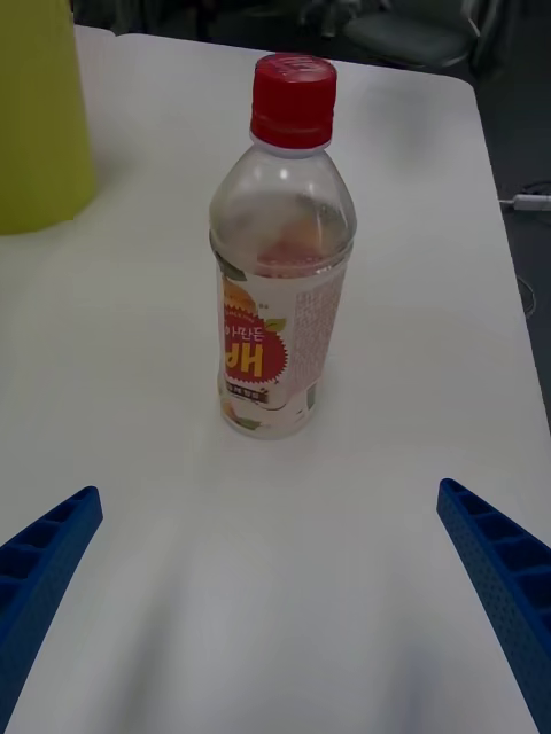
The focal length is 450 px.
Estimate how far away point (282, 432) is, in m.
0.299
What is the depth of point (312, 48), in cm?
288.3
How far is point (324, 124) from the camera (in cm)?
16.6
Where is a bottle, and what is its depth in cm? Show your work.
Location: (281, 235)
Edges: (211, 246), (351, 246)
Size in pixels = 351 − 211 = 140 px
True size ≈ 6.2 cm
Depth = focal length × true size / size in pixels = 450 × 6.2 / 140 = 19.9 cm
